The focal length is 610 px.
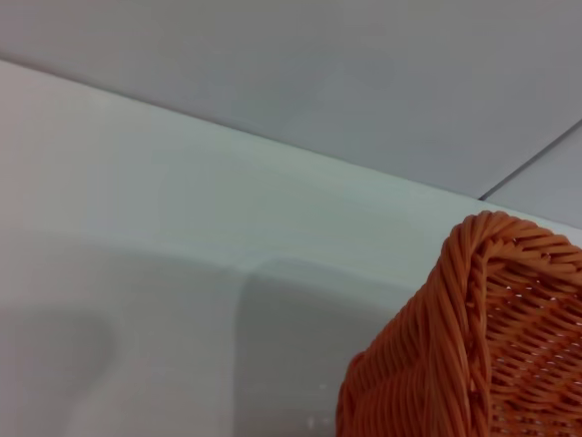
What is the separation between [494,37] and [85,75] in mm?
212

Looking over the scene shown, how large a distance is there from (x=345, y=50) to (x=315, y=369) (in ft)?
0.528

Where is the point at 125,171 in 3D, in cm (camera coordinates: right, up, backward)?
(-8.1, 2.3, -29.9)

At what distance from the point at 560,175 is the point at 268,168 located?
8.40 inches

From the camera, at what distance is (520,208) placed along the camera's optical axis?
0.463 m

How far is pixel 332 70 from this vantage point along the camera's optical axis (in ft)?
1.071

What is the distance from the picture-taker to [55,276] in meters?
0.251

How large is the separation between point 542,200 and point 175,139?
10.97 inches

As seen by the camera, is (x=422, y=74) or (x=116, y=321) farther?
(x=422, y=74)

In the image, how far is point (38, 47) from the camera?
29.9 centimetres

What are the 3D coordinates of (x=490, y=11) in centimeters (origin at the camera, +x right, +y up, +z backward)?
(9.7, 10.1, -30.4)

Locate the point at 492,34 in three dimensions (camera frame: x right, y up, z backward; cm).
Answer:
(10.2, 9.4, -31.6)

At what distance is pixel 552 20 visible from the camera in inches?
12.28

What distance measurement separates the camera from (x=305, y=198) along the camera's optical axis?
0.353 meters

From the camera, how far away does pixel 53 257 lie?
10.03 inches

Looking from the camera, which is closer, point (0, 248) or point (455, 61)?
point (0, 248)

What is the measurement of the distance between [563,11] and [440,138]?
101mm

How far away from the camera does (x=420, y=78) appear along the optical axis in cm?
33.8

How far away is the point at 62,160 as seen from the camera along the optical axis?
284 millimetres

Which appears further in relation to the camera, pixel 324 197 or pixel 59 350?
pixel 324 197

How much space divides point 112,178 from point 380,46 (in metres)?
0.151
